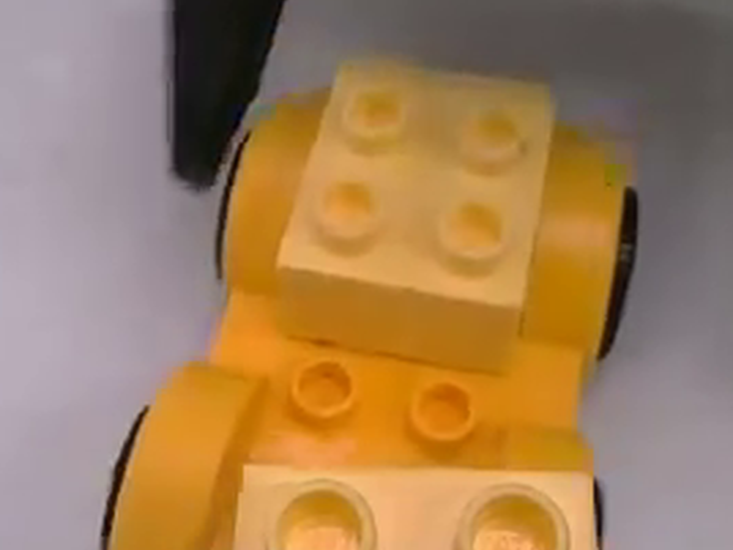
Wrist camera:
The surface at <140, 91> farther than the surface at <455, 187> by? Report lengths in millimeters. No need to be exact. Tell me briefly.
Looks like 60 mm.
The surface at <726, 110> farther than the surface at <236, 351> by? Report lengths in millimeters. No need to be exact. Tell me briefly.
Looks like 53 mm.
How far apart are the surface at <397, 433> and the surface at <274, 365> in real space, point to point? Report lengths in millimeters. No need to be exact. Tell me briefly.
About 19 mm apart.
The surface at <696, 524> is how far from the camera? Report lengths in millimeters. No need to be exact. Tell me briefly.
The camera is 159 mm from the surface at <696, 524>.
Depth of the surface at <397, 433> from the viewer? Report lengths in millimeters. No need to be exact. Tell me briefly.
It's roughly 140 mm from the lens.
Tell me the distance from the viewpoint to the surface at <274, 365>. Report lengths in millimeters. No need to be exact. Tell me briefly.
The camera is 146 mm from the surface at <274, 365>.
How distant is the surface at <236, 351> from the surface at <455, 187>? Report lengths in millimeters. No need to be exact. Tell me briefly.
37 mm or so.
